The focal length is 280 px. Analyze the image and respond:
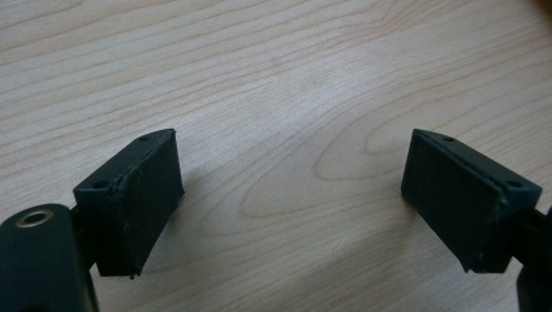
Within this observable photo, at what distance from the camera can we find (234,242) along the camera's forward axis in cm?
9.2

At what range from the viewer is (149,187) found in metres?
0.07

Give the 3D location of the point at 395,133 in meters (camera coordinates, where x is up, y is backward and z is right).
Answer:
(0.009, -0.110, 0.046)

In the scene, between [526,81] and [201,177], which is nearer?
[201,177]

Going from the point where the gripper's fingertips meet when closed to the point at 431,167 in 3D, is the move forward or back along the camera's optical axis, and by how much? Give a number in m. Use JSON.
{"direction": "back", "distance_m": 0.027}

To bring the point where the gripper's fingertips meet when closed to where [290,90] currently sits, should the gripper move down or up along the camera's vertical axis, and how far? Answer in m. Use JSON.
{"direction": "up", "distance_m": 0.023}

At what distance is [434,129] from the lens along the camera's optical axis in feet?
0.36

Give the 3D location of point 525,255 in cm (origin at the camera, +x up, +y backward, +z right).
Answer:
(-2.2, -6.1, 5.4)

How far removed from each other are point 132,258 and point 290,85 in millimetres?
85

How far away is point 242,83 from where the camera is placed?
0.388 ft

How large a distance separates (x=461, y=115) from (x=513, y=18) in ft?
0.23

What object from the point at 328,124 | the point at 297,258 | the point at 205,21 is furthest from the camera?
the point at 205,21

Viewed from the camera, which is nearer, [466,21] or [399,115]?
[399,115]

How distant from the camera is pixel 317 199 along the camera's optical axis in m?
0.10

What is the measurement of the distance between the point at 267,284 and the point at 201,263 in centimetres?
2.2

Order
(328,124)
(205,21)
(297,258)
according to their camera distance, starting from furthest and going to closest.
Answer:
1. (205,21)
2. (328,124)
3. (297,258)

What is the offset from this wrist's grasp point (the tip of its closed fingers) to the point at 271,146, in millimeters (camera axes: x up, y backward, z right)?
(-1, 1, -6)

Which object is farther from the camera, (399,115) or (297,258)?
(399,115)

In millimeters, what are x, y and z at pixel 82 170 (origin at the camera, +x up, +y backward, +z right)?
(-5, -101, -70)

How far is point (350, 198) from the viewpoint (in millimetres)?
99

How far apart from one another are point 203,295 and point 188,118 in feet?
0.21

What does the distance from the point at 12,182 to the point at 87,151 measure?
0.03 metres

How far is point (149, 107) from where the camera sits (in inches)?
4.44

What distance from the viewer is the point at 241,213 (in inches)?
3.77

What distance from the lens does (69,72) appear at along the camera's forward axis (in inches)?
4.68

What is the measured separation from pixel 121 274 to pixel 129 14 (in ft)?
0.40

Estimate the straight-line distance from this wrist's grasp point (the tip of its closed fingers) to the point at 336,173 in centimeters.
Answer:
2.1
